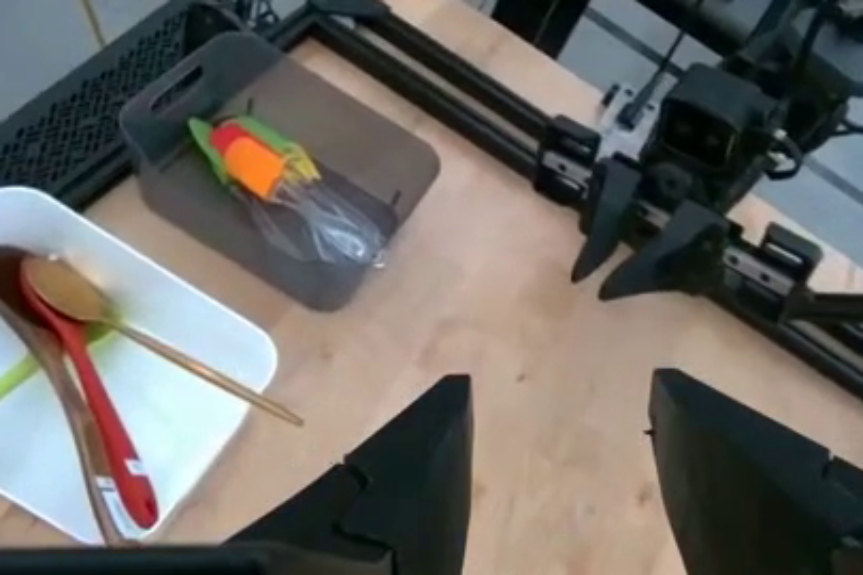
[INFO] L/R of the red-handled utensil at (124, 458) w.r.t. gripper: left
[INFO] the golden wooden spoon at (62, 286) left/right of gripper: left
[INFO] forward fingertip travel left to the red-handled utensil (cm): 20
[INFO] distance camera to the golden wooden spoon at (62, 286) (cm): 42
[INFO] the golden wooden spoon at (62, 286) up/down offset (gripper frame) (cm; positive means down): 9
